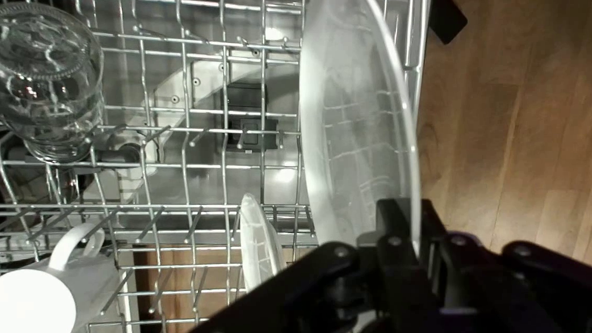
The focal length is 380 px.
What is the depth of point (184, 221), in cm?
46.8
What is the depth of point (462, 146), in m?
1.109
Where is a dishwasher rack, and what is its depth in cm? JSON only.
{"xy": [180, 96], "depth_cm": 43.5}
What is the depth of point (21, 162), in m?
0.383
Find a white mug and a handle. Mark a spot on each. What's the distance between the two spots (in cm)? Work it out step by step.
White mug: pixel (56, 292), depth ≈ 35.0 cm
Handle: pixel (66, 245), depth ≈ 36.4 cm
Offset across the image ≈ 4.1 cm
Depth offset = 36.4 - 35.0 = 1.4 cm
Total distance = √(offset across the image² + depth offset²) = √(4.1² + 1.4²) = 4.3 cm
